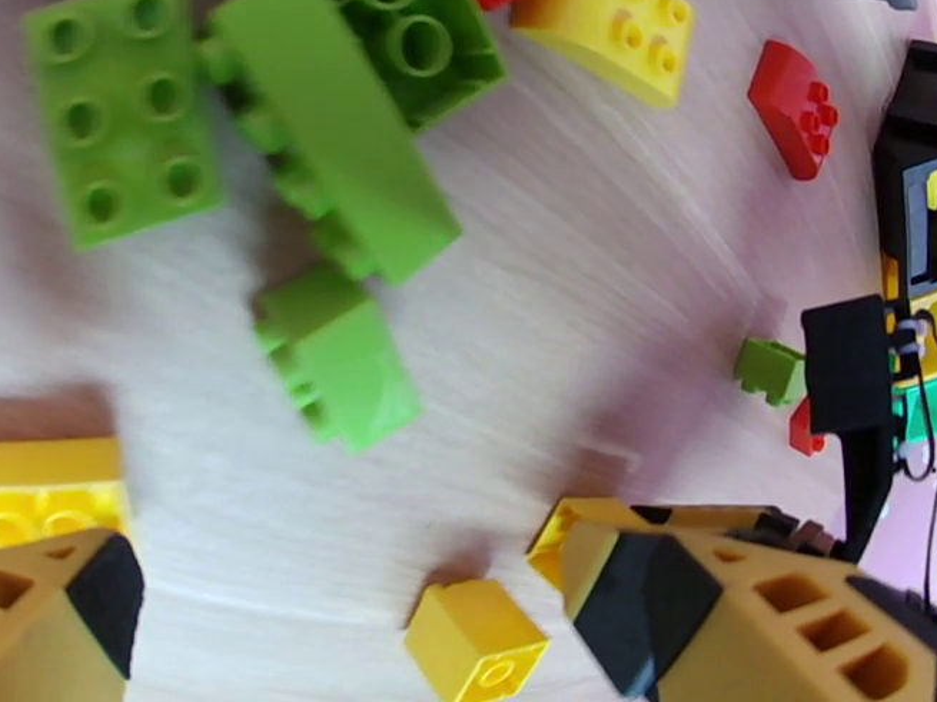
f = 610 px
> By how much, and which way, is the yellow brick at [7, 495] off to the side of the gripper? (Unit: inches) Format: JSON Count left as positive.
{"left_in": 3.5}
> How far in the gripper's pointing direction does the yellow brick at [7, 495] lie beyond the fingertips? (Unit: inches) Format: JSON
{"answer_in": 0.7}
